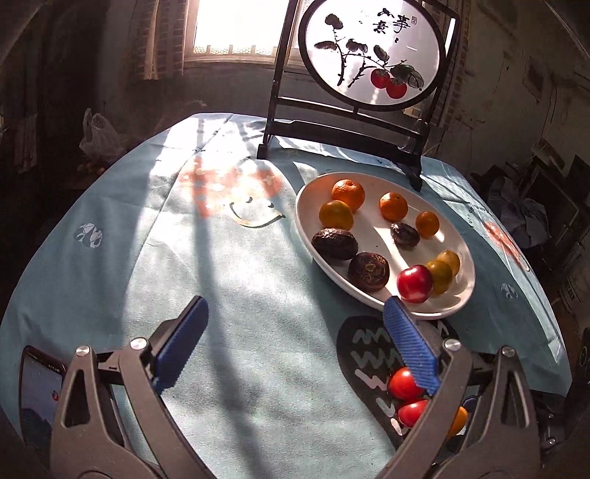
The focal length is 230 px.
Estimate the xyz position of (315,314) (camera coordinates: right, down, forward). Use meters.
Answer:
(0.019, 0.073, 0.196)

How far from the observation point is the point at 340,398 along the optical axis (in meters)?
0.143

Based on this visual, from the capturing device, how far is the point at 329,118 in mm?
969

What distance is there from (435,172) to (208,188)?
2.036 ft

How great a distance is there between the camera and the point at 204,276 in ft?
0.658

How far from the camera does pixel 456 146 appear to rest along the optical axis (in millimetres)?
990

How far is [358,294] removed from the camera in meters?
0.180

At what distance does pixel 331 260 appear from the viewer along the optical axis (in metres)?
0.219

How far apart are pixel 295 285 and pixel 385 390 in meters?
0.132

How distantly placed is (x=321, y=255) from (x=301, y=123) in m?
0.343

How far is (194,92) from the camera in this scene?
88.1cm

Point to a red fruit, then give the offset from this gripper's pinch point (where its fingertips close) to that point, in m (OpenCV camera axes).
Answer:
(413,283), offset (0.116, 0.014, 0.066)

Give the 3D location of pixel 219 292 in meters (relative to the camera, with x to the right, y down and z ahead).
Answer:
(-0.068, 0.053, 0.192)

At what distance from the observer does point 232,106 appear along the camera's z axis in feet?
3.091

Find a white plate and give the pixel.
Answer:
(305, 220)

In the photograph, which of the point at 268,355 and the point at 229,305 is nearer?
the point at 268,355

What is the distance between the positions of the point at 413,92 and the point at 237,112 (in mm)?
857

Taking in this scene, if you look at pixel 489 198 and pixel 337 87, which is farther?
pixel 489 198

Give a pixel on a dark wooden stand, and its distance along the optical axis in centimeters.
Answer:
(342, 122), 98.3 centimeters

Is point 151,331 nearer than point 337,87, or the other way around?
point 151,331

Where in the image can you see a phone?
(37, 383)
